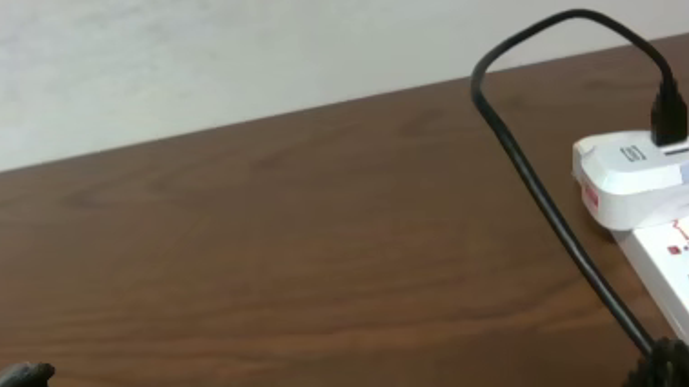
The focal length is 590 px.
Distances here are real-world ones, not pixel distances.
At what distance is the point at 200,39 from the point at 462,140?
28.0 cm

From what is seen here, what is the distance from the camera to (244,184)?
0.519m

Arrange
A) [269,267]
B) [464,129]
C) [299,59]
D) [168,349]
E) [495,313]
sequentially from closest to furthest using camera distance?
[495,313] < [168,349] < [269,267] < [464,129] < [299,59]

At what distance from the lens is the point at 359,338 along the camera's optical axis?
1.097ft

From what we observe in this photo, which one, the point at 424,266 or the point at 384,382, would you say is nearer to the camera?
the point at 384,382

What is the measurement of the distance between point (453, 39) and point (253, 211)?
27.3 centimetres

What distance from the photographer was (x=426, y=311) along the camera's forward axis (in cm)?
34.1

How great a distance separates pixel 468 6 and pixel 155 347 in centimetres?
42.2

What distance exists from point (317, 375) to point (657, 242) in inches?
7.56

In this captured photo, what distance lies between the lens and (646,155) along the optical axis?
32.1 centimetres

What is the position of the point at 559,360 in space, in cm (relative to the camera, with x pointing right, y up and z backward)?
(10.5, -8.2, -29.3)

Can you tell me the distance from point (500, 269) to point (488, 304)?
0.029 metres

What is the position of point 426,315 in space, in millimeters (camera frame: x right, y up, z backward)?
(46, -70, -338)

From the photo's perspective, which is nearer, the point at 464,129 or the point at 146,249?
the point at 146,249

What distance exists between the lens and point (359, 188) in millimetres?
470

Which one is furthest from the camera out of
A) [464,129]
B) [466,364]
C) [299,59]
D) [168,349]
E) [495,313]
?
[299,59]

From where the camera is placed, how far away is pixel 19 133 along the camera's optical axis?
25.23 inches

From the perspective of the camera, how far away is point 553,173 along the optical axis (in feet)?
1.402

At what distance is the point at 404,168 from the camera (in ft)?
1.581

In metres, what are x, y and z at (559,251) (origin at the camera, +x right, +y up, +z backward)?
(0.129, -0.035, -0.358)

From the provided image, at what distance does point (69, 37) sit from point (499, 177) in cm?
44.0

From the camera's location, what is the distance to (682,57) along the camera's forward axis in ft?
1.766

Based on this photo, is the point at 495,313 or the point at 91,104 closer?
the point at 495,313
